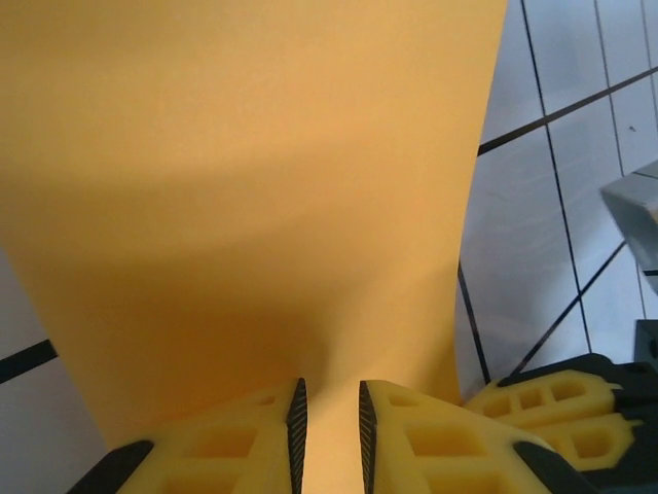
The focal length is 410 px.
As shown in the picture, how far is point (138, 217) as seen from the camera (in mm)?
82

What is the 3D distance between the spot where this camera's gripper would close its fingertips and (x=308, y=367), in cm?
1.6

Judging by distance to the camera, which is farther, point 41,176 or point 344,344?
point 344,344

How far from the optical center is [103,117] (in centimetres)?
7.9

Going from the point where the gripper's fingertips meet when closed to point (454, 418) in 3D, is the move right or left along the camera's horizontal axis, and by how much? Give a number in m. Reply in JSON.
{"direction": "right", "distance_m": 0.021}

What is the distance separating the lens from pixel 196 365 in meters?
0.091

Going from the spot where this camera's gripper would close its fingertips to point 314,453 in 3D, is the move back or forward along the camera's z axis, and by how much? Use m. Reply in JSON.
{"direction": "forward", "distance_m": 0.019}

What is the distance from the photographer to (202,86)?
9.0 centimetres

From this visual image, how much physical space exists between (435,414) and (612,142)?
0.907 ft

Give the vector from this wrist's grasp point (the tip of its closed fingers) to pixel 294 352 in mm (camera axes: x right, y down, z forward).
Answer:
(-10, -7, 13)

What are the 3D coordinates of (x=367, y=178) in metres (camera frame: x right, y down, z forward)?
(0.012, -0.021, 0.123)

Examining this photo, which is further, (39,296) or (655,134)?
(655,134)

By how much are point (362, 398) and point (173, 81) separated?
80 mm

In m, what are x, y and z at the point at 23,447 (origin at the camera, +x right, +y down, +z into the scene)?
(-0.057, 0.037, 0.075)

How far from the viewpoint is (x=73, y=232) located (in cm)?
7.9

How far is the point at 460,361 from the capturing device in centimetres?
15.9

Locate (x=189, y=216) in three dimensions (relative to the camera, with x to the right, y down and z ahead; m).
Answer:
(-0.030, -0.007, 0.088)

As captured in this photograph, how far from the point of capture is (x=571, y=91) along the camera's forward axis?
0.228 m

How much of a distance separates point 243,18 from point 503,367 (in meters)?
0.167

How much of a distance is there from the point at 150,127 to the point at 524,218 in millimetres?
170

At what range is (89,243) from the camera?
80mm

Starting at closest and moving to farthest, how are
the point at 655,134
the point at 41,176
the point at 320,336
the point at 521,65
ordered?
1. the point at 41,176
2. the point at 320,336
3. the point at 521,65
4. the point at 655,134

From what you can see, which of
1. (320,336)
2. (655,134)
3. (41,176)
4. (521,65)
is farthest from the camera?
(655,134)

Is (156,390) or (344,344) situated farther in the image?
(344,344)

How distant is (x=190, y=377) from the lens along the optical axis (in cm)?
9.1

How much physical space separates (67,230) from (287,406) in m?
0.054

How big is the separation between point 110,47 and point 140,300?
0.166 ft
